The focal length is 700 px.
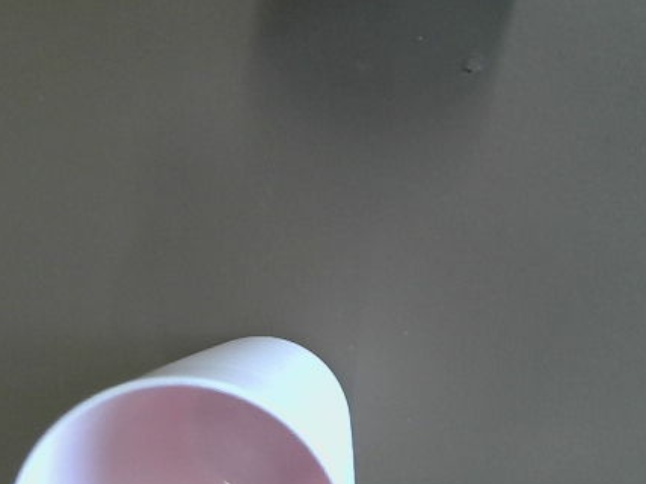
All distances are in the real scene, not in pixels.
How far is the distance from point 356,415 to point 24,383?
4.46 inches

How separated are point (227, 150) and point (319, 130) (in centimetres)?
3.1

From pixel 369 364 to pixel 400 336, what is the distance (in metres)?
0.01

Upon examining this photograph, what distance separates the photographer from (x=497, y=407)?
0.23 metres

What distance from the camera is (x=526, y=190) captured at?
0.22 meters

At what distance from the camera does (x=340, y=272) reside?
228 millimetres

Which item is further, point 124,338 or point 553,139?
point 124,338

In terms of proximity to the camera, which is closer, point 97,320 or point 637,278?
point 637,278

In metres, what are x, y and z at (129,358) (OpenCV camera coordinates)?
(-0.064, 0.039, 0.241)

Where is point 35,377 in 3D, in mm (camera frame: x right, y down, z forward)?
(-97, 46, 247)

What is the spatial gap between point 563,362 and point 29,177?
0.610 feet

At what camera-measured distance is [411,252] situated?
0.23m

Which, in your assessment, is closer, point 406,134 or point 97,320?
point 406,134

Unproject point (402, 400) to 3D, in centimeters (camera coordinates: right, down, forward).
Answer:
(2.6, 5.2, 22.9)

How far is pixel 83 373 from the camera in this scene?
24.4cm

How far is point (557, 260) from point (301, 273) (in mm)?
83

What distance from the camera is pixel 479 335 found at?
22.4 centimetres

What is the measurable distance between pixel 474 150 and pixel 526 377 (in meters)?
0.08

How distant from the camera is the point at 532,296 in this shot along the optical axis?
0.22 metres

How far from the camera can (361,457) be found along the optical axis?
0.23 metres

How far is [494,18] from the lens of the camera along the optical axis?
0.21 m
